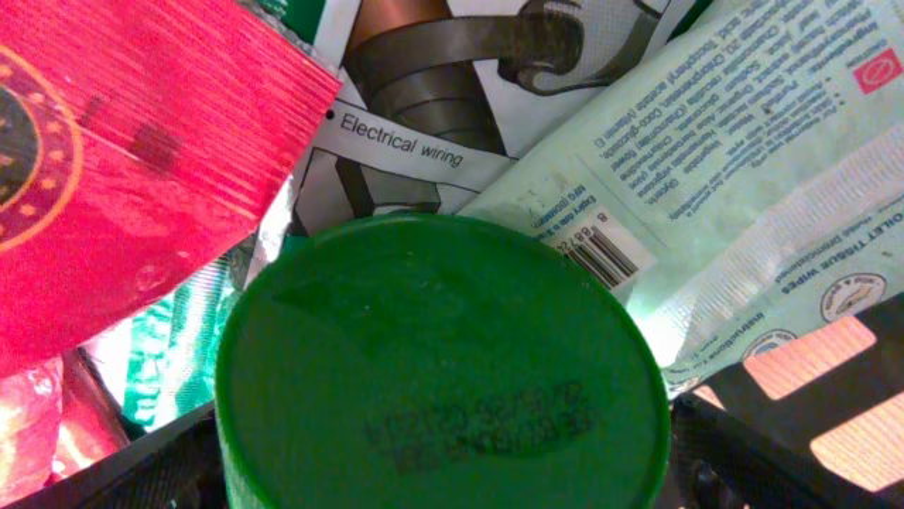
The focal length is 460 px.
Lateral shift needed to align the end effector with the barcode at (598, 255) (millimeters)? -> 28 to the right
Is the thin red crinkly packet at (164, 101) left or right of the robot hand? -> left
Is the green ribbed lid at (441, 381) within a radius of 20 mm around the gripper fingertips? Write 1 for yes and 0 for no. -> 0
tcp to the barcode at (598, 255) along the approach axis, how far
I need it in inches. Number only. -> 0.3
